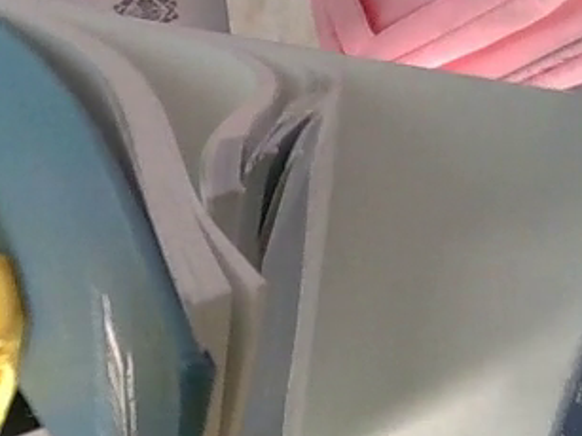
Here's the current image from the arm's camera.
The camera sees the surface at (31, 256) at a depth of 13.6 centimeters.
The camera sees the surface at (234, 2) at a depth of 75.0 centimeters.
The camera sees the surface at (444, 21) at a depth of 28.8 centimeters.
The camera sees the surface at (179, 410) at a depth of 6.4 centimeters.
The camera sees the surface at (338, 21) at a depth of 34.8 centimeters.
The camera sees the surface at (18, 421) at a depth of 21.2 centimeters.
